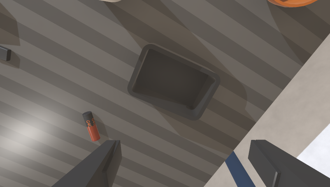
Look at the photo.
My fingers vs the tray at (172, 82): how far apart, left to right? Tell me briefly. Around 0.1 centimetres left.
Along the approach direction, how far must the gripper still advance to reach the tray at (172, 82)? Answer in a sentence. I'd say 17.7 centimetres.
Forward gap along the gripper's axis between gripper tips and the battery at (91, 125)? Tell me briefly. 16.2 centimetres or so.
